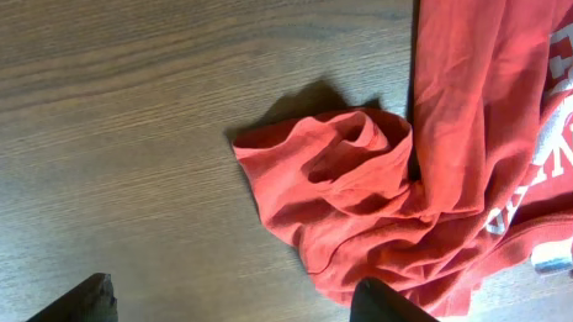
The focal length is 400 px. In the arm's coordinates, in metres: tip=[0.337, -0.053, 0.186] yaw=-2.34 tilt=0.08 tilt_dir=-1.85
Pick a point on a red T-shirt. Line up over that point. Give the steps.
Red T-shirt: at (523, 64)
Spot straight below the gripper: (215, 91)
Gap right in the image: about 0.208 m
Gap up in the image: about 0.019 m
Image right, in the arm's axes = (cos(yaw), sin(yaw)) = (cos(-2.34), sin(-2.34)) = (-0.696, -0.718)
Image up, in the arm's axes = (-sin(yaw), cos(yaw)) = (0.718, -0.696)
Move = gap right * image right + gap up * image up = 0.208 * (-0.696, -0.718) + 0.019 * (0.718, -0.696) = (-0.131, -0.163) m
New position = tip + move = (0.337, -0.053) + (-0.131, -0.163) = (0.206, -0.216) m
Distance to move = sqrt((-0.131)^2 + (-0.163)^2) = 0.209 m
Lined up already (within 0.02 m)? 0.209 >= 0.02, so no
